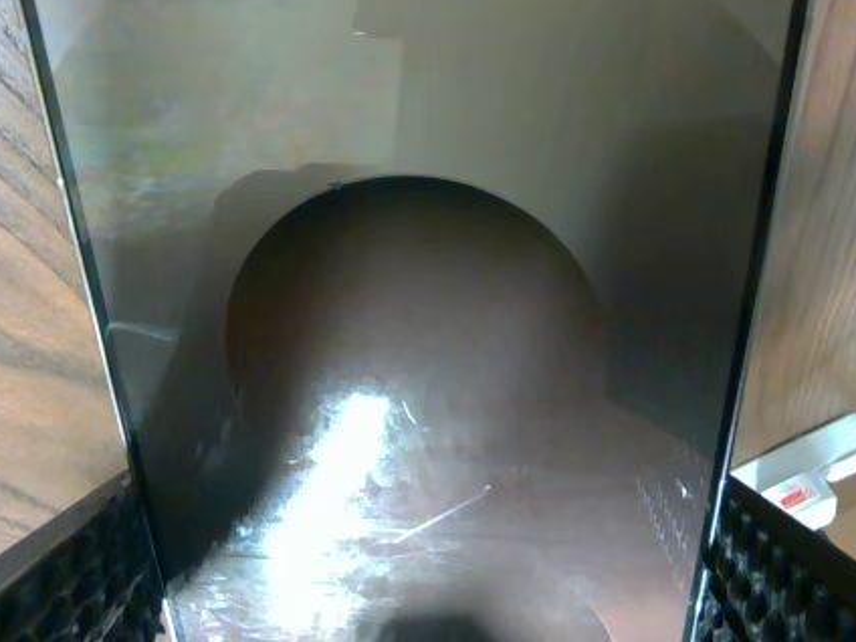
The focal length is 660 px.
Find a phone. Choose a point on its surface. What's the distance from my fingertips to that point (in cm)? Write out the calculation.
Where the fingertips would meet: pixel (438, 511), depth ≈ 9.5 cm
Phone: pixel (420, 124), depth ≈ 7.1 cm
Forward = object depth − fingertip depth = 7.1 − 9.5 = -2.4 cm
Right of the fingertips ≈ -0.2 cm
Down from the fingertips ≈ -5.1 cm
Distance = √(forward² + right² + down²) = √((-2.4)² + (-0.2)² + (-5.1)²) = 5.6 cm
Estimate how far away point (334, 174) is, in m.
0.074
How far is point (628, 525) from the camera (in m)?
0.089
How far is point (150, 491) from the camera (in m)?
0.089
